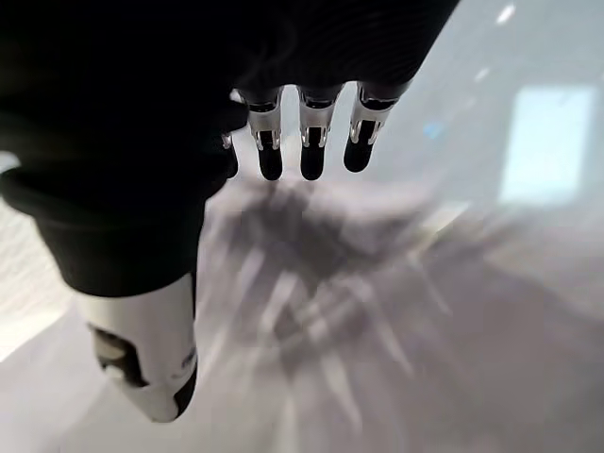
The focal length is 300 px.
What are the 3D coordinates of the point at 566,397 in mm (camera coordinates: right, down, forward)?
(130, 73, 135)

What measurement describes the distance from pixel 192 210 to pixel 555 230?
24.3 centimetres

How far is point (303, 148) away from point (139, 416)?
0.16 metres

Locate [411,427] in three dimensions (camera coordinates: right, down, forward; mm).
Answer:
(54, 82, 130)

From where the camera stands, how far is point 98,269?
0.06 m

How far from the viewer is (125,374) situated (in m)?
0.07

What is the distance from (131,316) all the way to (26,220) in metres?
0.25

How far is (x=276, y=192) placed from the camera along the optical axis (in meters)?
0.20

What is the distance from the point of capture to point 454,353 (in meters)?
0.15

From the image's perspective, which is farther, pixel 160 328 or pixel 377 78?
pixel 377 78

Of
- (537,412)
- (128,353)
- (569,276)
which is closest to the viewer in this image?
(128,353)

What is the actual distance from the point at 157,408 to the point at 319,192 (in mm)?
154

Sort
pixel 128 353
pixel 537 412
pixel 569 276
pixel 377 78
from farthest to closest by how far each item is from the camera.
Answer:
1. pixel 569 276
2. pixel 537 412
3. pixel 377 78
4. pixel 128 353

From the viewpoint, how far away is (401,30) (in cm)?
7.4

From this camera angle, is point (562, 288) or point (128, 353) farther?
point (562, 288)

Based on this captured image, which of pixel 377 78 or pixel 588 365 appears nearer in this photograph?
pixel 377 78

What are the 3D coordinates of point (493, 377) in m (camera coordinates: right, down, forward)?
(0.098, 0.065, 0.141)

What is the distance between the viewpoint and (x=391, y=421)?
0.13 meters

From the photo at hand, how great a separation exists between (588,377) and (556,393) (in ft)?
0.06

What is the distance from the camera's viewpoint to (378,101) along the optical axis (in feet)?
0.40

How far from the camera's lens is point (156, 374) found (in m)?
0.07

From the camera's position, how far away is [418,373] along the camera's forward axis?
5.60 inches

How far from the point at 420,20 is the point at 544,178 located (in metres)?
0.24
